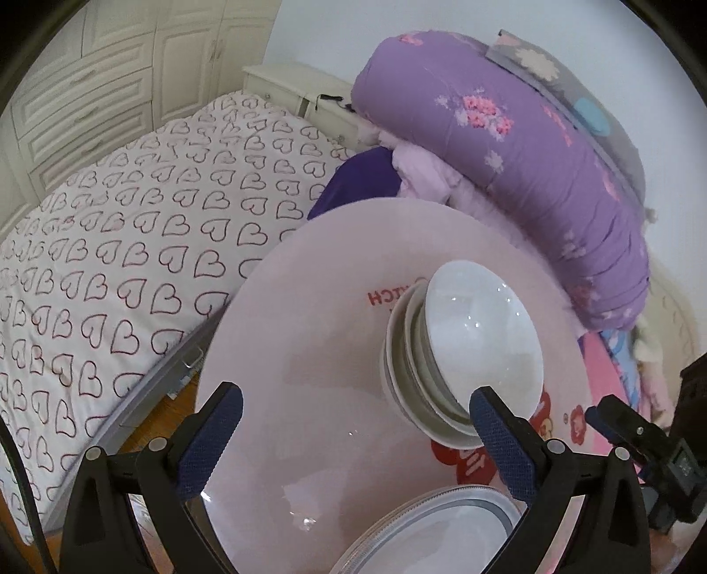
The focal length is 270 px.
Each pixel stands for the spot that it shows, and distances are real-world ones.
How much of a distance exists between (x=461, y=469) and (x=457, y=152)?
43.8 centimetres

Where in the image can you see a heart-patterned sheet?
(132, 243)

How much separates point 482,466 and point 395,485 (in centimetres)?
10.2

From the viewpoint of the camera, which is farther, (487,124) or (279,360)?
(487,124)

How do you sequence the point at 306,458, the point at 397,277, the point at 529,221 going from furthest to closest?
1. the point at 529,221
2. the point at 397,277
3. the point at 306,458

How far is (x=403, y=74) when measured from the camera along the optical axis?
0.34m

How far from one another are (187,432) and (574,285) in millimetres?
603

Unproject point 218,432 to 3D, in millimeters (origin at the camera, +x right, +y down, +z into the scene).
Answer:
(-48, 45, 79)

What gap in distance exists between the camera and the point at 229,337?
0.19 metres

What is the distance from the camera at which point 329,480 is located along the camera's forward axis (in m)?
0.17

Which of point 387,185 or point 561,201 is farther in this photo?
point 387,185

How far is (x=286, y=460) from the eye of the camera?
0.550ft

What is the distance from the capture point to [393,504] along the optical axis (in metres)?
0.18

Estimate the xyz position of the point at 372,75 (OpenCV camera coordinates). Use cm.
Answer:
(2.6, -38.7, 34.9)

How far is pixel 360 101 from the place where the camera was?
1.271 ft

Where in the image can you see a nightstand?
(291, 84)

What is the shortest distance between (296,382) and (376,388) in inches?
2.61

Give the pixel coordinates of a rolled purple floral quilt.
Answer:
(530, 154)

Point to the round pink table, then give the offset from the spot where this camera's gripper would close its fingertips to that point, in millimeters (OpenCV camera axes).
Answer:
[309, 309], offset (-40, -30, 99)

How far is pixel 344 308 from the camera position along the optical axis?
0.24 meters

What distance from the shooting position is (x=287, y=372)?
19.8 centimetres
